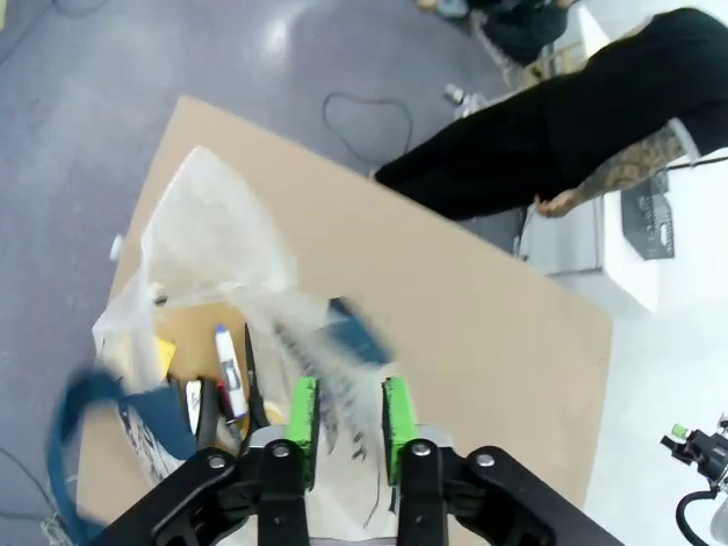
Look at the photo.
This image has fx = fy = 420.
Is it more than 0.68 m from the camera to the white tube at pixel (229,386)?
No
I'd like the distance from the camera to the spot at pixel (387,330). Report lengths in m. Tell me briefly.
About 0.61 m.
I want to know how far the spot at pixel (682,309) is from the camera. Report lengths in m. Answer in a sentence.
I'd estimate 1.33 m.
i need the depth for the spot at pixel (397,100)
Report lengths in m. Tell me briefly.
Roughly 1.91 m from the viewpoint.
